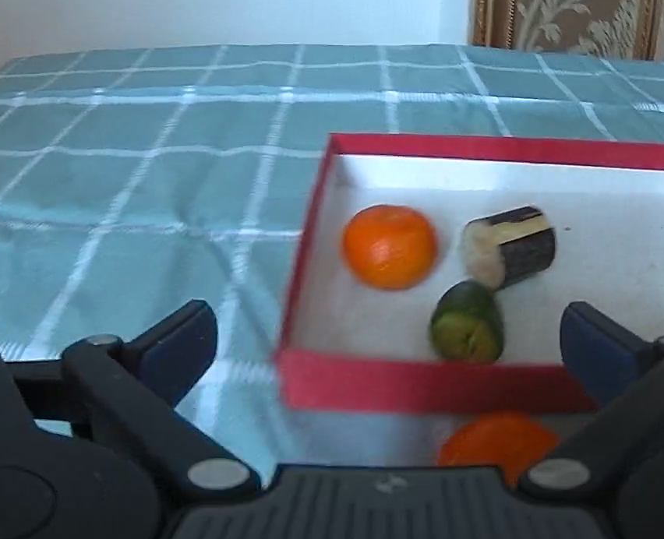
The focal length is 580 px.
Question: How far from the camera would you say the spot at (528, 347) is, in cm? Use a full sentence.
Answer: In this image, the depth of the spot at (528, 347) is roughly 24.1 cm.

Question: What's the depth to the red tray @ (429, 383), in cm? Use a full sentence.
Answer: The red tray @ (429, 383) sits 20.0 cm from the camera.

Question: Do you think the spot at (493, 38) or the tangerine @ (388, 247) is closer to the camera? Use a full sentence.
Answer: Of the two, the spot at (493, 38) and the tangerine @ (388, 247), the one nearest the camera is the tangerine @ (388, 247).

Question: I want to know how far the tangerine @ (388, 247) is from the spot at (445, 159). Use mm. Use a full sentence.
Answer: The actual distance between the tangerine @ (388, 247) and the spot at (445, 159) is close to 111 mm.

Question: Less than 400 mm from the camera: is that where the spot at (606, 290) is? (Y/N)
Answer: Y

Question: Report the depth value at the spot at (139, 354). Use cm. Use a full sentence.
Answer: From the viewpoint of this photo, the spot at (139, 354) is 11.1 cm away.

